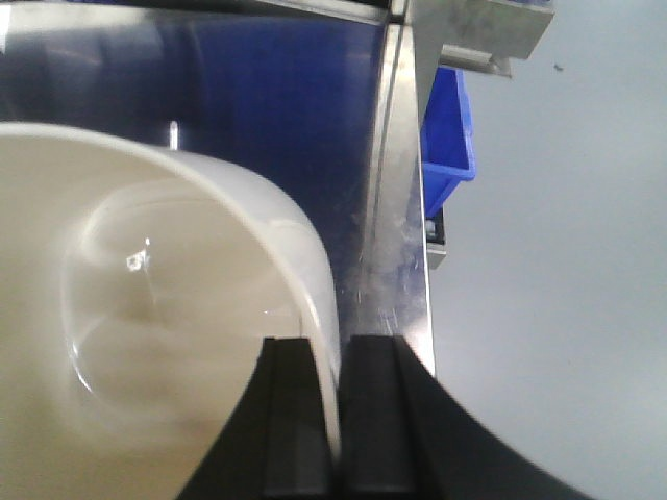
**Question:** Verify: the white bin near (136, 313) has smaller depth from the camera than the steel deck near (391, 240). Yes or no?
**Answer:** Yes

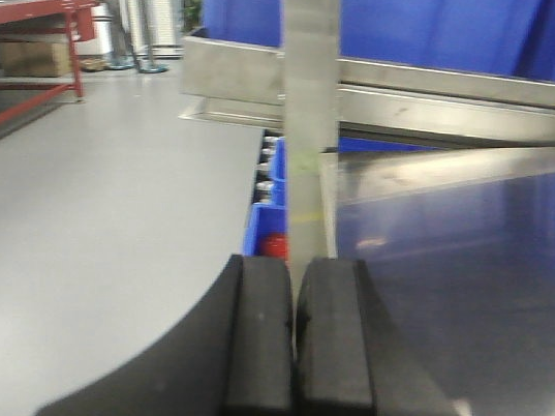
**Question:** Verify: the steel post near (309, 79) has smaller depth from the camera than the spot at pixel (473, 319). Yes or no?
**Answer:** No

